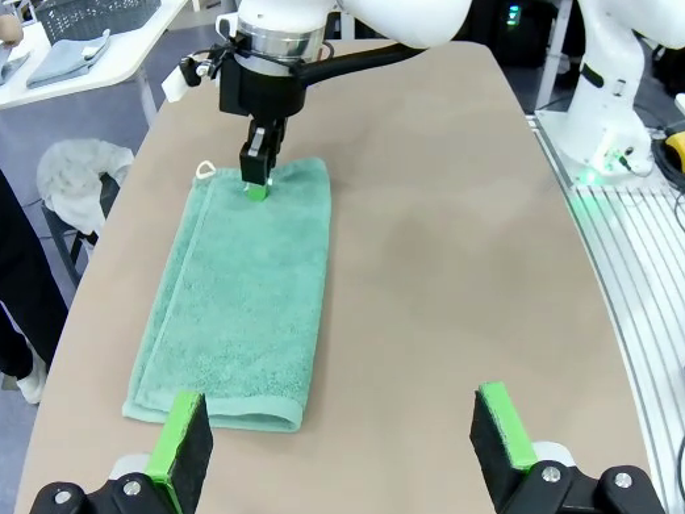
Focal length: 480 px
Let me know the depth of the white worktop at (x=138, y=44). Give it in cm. about 98 cm
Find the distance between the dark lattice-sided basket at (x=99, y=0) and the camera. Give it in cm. about 95 cm
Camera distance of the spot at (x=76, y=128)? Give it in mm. about 2350 mm
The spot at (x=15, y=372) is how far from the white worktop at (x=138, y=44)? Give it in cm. about 98 cm
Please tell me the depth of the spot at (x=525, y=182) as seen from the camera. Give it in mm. about 599 mm
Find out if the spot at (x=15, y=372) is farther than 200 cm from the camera no
